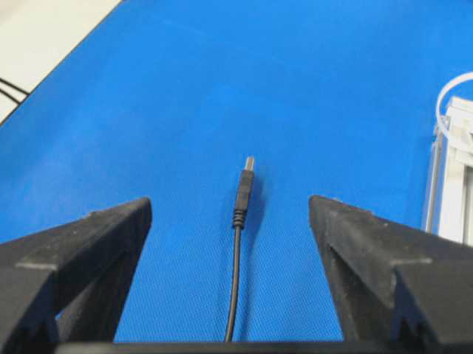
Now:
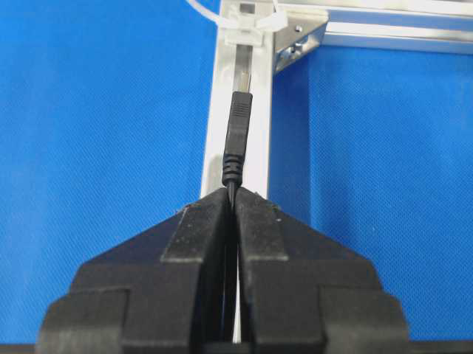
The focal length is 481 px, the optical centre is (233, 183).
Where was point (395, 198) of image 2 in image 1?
out of view
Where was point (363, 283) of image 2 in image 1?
on the gripper
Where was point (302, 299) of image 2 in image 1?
on the gripper
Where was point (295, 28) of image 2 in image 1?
out of view
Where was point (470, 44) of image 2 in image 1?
out of view
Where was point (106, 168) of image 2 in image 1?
hidden
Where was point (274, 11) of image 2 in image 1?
out of view
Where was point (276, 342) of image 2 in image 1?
on the gripper
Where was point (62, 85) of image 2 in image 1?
[296, 155]
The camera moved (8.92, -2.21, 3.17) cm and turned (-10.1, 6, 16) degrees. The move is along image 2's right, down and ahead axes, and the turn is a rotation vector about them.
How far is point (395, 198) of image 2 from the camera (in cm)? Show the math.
Match in image 1: out of view, so can't triangulate
Estimated depth ≈ 23.1 cm
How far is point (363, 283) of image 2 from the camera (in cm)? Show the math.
Match in image 1: it moves with the camera, so can't triangulate
Estimated depth ≈ 8.5 cm
